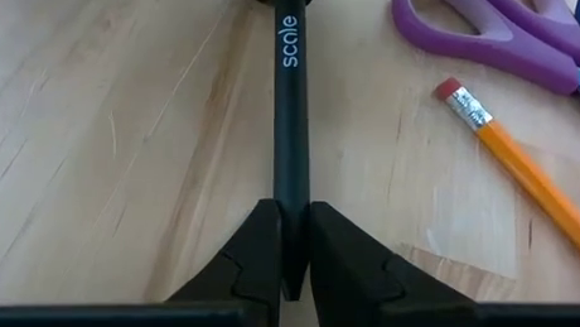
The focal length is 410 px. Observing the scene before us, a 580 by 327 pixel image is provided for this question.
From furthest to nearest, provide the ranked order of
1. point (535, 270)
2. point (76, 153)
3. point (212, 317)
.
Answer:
point (535, 270), point (76, 153), point (212, 317)

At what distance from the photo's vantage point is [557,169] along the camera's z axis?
0.480ft

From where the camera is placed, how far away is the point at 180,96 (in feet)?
0.39

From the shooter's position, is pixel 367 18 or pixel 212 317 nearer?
pixel 212 317

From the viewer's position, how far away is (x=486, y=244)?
0.422ft

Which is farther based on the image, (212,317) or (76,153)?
(76,153)

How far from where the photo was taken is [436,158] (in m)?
0.14

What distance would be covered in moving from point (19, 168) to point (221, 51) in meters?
0.07

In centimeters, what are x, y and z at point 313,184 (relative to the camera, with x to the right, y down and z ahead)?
(0.6, 0.6, 12.0)

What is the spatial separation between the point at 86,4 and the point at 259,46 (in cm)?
5.6

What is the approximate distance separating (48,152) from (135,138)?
2.2cm

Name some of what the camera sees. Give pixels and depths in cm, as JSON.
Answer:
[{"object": "purple-handled scissors", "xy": [487, 19], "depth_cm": 15.5}, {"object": "pink eraser", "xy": [448, 89], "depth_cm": 14.1}]

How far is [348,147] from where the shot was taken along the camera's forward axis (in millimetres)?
128

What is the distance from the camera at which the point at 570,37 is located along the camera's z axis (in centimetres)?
16.1

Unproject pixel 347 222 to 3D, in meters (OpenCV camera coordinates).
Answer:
(0.012, 0.013, 0.091)

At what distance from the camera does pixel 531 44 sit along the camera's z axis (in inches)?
6.12

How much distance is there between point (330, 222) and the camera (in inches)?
3.59

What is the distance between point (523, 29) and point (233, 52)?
11.3 cm
